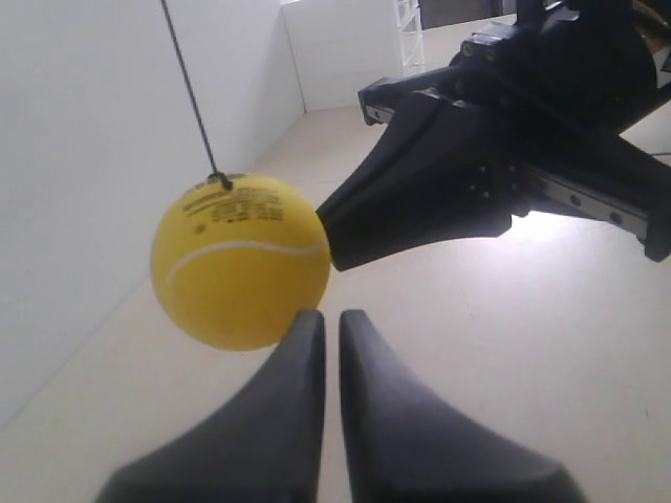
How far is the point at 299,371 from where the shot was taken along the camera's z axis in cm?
8.7

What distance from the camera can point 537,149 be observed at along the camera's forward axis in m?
0.219

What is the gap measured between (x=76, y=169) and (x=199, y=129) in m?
0.230

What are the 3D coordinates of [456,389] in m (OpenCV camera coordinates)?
(0.089, 0.117, 0.376)

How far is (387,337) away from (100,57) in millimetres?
406

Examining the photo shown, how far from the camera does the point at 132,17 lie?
58.6cm

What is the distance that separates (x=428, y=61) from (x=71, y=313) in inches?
40.34

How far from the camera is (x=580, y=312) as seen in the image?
0.417 metres

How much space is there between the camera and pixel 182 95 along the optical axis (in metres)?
0.679

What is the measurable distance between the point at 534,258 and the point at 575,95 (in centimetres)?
29.9

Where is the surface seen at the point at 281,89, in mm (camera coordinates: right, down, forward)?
(-99, -264, 983)

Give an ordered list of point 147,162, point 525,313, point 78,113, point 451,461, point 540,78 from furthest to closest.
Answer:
1. point 147,162
2. point 78,113
3. point 525,313
4. point 540,78
5. point 451,461

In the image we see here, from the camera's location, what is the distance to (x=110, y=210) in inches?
21.66

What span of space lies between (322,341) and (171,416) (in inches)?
14.15

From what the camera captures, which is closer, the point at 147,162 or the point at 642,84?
the point at 642,84

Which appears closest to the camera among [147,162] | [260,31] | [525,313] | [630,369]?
[630,369]

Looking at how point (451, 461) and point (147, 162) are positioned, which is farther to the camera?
point (147, 162)

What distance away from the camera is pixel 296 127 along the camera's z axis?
1016mm

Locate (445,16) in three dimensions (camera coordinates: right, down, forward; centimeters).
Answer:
(53.0, -100.8, 247.0)

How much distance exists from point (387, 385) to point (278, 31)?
974mm

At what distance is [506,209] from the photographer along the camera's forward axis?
0.232m

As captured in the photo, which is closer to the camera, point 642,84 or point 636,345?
point 642,84

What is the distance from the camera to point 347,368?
94mm
